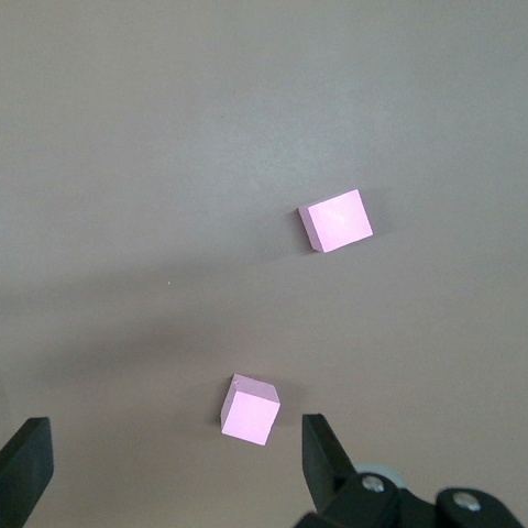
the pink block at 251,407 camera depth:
21.3 inches
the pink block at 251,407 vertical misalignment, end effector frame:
down: 6.4 inches
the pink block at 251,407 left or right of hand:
right
